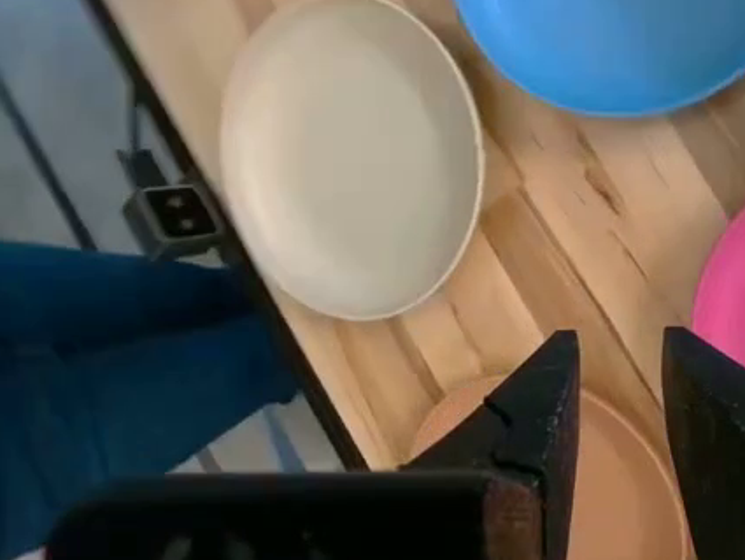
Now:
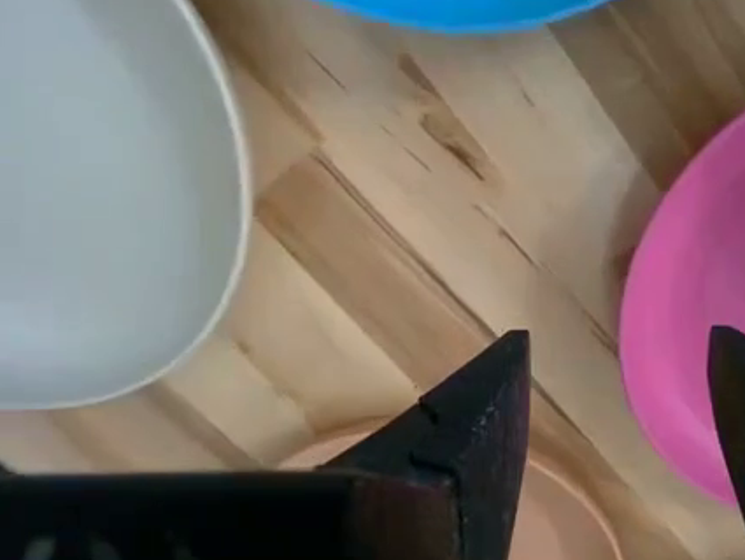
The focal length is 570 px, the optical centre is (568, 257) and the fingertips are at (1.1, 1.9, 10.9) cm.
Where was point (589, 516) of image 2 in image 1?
[662, 480]
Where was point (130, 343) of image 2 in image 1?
[392, 288]
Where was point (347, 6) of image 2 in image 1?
[540, 95]
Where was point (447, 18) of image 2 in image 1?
[598, 106]
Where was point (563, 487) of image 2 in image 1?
[642, 443]
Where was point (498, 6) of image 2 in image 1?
[628, 100]
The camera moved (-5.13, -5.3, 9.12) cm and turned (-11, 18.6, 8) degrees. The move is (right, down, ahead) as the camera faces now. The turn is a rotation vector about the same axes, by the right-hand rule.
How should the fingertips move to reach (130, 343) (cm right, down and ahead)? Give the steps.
Same point in image 1: (392, 288)
Lens distortion: small
Without the rotation = (392, 288) rotated by (11, -18.6, -8) degrees = (156, 217)
Shift in y = 217 - 343 = -126 px
Pixels from centre = 217 - 257 = -40 px
Depth = (focal length * move down - pixels from centre * move ahead) / shift = (570 * (-5.3) - (-40) * 9.12) / (-126) = (-3021 - (-364.8)) / (-126) = -2656.2 / (-126) = 21.1 cm
Right of the camera ~ -16.5 cm
Down from the camera ~ 3.2 cm
Offset = (right, down, depth) - fingertips = (-16.5, 3.2, 21.1) - (1.1, 1.9, 10.9) = (-17.6, 1.3, 10.2) cm
Between the fingers? no
